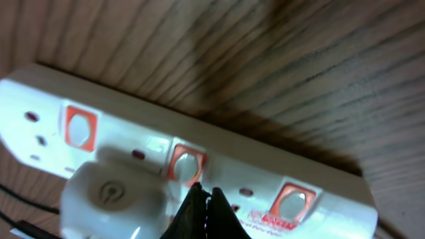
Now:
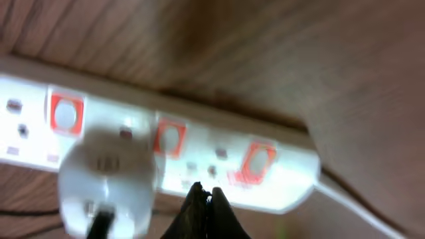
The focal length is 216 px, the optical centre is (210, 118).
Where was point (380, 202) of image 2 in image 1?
out of view
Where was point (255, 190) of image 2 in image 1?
[285, 235]
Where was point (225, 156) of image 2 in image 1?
[250, 194]
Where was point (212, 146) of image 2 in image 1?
[235, 180]
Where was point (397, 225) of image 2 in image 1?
out of view
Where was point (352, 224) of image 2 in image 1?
out of view
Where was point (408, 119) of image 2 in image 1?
out of view
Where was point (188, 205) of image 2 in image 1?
on the gripper
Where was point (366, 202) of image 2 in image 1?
out of view
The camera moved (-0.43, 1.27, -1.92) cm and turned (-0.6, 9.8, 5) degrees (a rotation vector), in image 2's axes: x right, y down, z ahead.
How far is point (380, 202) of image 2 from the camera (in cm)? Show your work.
In image 1: out of view, so can't triangulate
Depth ≈ 20.7 cm
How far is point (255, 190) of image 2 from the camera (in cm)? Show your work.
In image 1: (285, 235)
Lens distortion: small
With the camera's turn undone = (285, 235) rotated by (0.6, -9.8, -5) degrees = (254, 222)
Shift in y = 222 − 190 = 32 px
Pixels from centre = 222 − 118 = 104 px
Depth = (focal length × move down − pixels from centre × move ahead) / shift = (216 × 1.27 − 104 × (-1.92)) / 32 = (274.32 − (-199.68)) / 32 = 474 / 32 = 14.8 cm
